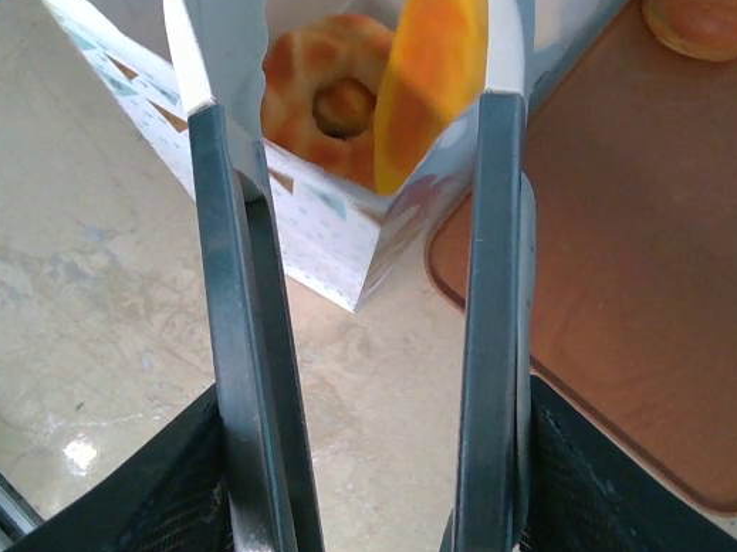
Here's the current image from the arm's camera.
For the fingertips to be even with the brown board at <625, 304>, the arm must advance twenty-five centimetres.
